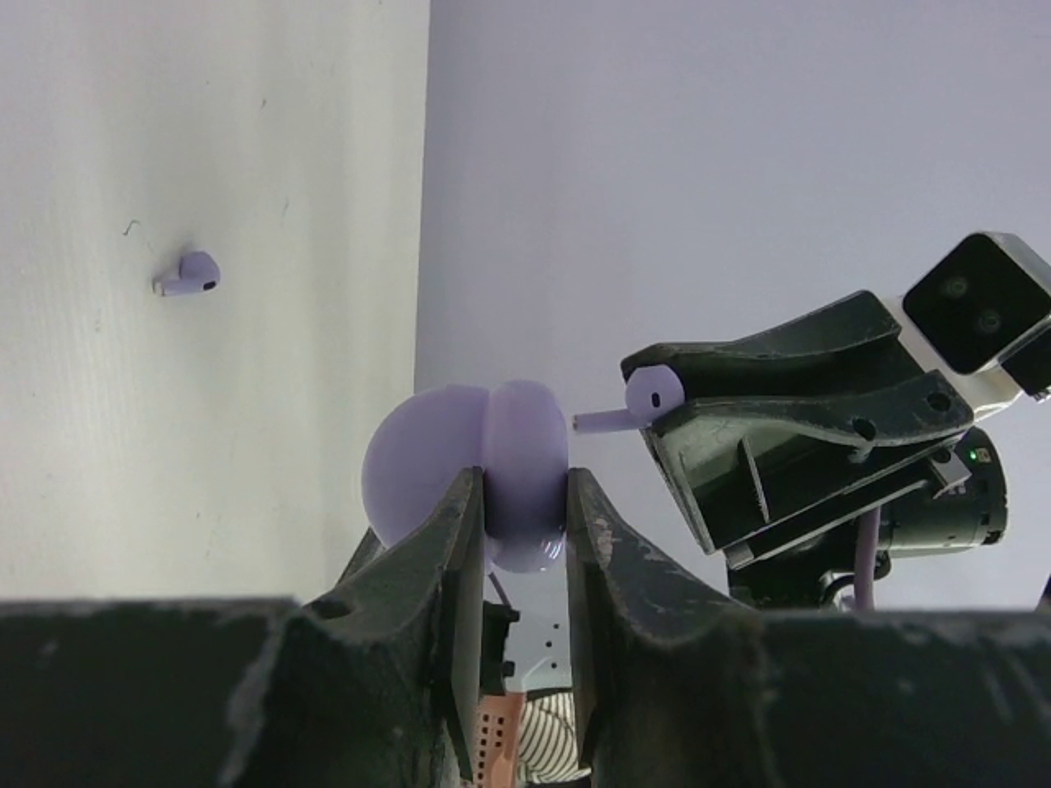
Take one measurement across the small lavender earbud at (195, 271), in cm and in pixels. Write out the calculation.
Real size ≈ 2.2 cm
Edge pixels: (160, 278), (216, 268)
Apparent size = √((216 − 160)² + (278 − 268)²) = 57 px
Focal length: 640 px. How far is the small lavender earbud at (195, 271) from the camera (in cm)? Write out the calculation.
Distance from the camera = focal length × real size / apparent size = 640 × 2.2 / 57 = 24.7 cm
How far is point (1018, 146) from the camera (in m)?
0.72
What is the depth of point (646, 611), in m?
0.07
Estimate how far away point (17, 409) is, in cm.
18.7
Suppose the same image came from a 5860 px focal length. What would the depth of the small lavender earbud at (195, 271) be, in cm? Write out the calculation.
Distance from the camera = focal length × real size / apparent size = 5860 × 2.2 / 57 = 226.2 cm
